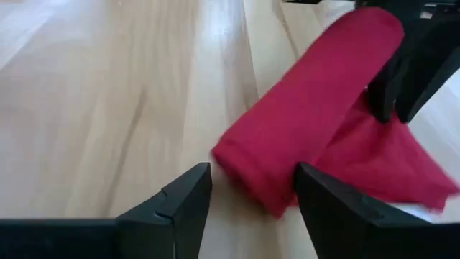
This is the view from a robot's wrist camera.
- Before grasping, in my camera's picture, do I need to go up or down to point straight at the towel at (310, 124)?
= up
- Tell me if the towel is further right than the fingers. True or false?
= true
